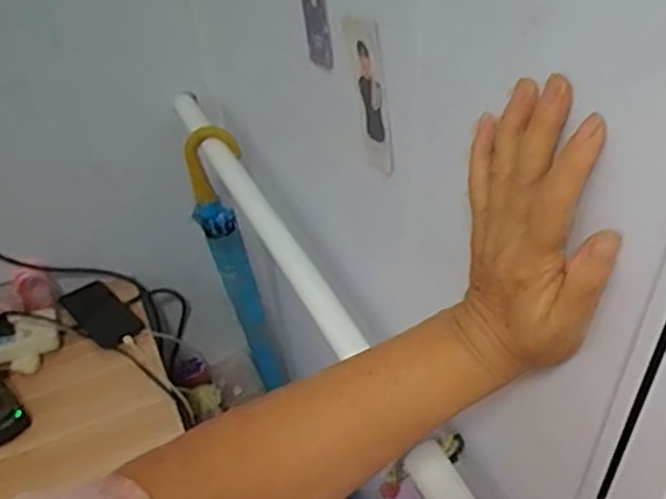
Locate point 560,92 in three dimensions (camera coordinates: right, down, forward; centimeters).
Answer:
(10.9, -7.5, 32.4)

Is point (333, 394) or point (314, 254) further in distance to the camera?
point (314, 254)

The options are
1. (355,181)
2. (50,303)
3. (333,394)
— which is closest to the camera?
(333,394)

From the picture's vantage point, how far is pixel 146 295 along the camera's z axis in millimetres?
1137

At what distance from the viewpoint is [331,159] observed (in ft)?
3.16

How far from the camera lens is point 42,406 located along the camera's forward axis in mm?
970

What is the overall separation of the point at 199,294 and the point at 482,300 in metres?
0.93

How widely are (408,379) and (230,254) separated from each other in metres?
0.64

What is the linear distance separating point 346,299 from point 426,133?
1.107 feet

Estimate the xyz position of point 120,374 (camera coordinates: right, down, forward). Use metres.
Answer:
(-0.316, 0.186, 1.009)

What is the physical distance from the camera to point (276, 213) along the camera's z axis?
103.5 cm

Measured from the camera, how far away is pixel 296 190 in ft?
3.32

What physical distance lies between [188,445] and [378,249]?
0.78 m

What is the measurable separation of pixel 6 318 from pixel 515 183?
35.52 inches

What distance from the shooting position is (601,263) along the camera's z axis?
32.7 centimetres

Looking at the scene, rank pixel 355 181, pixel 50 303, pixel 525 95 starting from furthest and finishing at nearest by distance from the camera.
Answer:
pixel 50 303 > pixel 355 181 > pixel 525 95

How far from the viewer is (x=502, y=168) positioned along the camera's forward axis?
1.192 feet

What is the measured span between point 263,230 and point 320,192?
0.11 metres

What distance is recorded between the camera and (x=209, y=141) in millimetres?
928

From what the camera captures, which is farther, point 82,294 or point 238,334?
point 238,334

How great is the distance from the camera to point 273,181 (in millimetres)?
989

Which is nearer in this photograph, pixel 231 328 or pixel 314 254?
pixel 314 254

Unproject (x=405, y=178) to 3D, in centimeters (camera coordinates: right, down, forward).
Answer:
(11.2, -10.9, 104.0)
